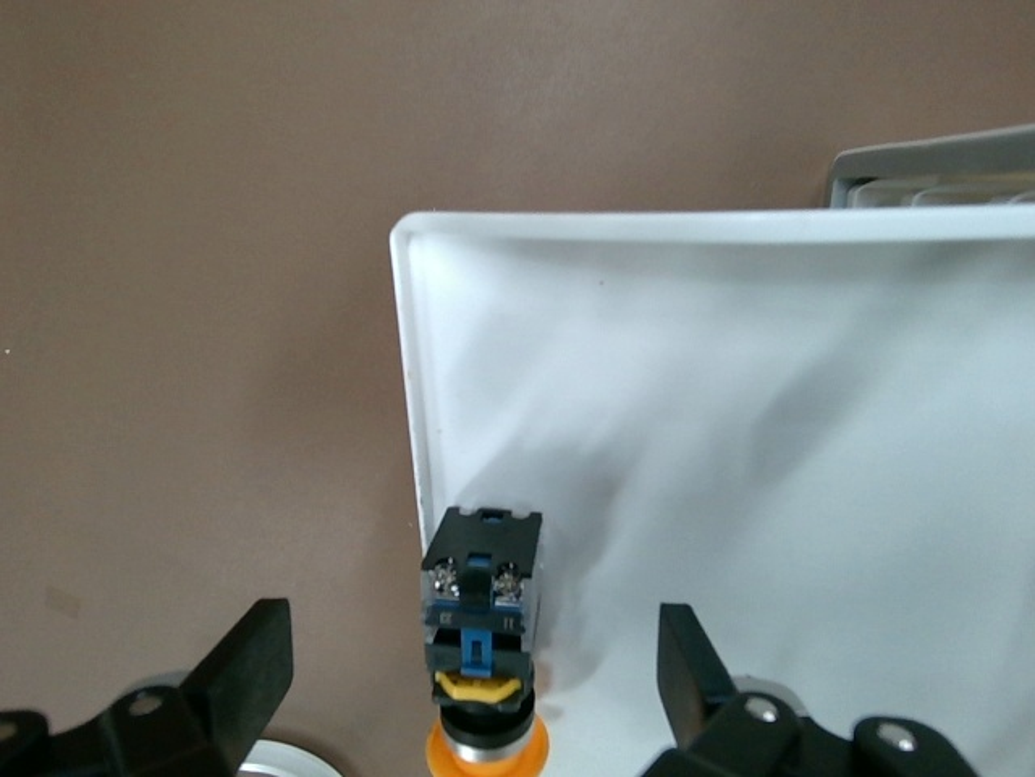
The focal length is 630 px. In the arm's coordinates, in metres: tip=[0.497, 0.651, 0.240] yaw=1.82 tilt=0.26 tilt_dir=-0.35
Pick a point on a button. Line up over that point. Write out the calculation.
Button: pixel (479, 649)
Where the gripper would land: (487, 594)
Error right in the picture: about -0.003 m
Error up in the picture: about -0.020 m
Picture right, in the arm's axes = (cos(yaw), sin(yaw)) = (cos(1.82), sin(1.82)) = (-0.247, 0.969)
Picture up, in the arm's axes = (-sin(yaw), cos(yaw)) = (-0.969, -0.247)
Move = error right * picture right + error up * picture up = -0.003 * (-0.247, 0.969) + (-0.020) * (-0.969, -0.247) = (0.020, 0.002) m
Target = tip + move = (0.497, 0.651) + (0.020, 0.002) = (0.517, 0.653) m
Length of the move = sqrt(0.020^2 + 0.002^2) = 0.02010 m
Lined up before moving (within 0.02 m)? 0.02010 >= 0.02, so no
